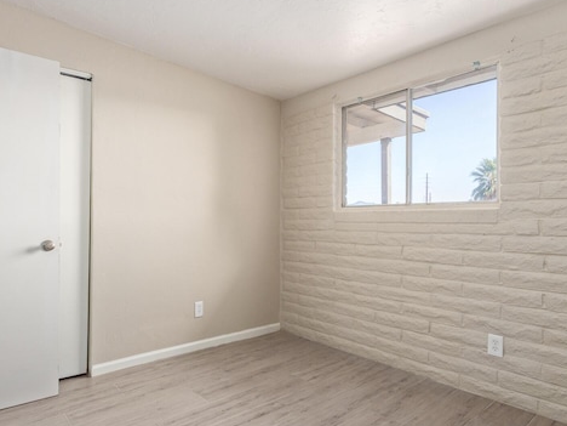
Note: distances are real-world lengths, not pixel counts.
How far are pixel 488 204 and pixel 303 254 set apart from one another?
5.28 feet

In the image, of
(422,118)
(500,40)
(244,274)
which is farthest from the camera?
(244,274)

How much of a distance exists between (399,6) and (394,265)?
1.73 m

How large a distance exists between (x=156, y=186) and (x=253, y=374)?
1.58 m

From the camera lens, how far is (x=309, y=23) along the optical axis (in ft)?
7.78

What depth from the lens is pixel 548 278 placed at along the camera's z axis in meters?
2.19

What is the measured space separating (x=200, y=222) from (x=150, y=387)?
1332mm

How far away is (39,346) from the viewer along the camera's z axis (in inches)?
80.0

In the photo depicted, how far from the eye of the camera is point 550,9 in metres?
2.25

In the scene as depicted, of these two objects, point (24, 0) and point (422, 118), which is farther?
point (422, 118)

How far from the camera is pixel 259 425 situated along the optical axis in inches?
75.5

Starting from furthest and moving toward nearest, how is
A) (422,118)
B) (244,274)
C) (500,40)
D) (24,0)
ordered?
1. (244,274)
2. (422,118)
3. (500,40)
4. (24,0)

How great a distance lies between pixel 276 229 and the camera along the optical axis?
3.74m

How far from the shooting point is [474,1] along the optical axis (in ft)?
7.15

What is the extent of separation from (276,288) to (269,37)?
2303mm

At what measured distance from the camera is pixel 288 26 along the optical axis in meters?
2.40

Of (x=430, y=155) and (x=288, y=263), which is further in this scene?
(x=288, y=263)

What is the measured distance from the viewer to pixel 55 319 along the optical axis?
2108 mm

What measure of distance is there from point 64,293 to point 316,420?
179cm

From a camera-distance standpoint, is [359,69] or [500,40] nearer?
[500,40]

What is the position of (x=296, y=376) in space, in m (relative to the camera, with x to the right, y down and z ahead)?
(0.08, 1.16, 2.58)

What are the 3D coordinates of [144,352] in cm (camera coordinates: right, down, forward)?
(-106, 106, 266)

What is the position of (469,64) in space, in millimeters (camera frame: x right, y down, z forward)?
(1210, -969, 2550)
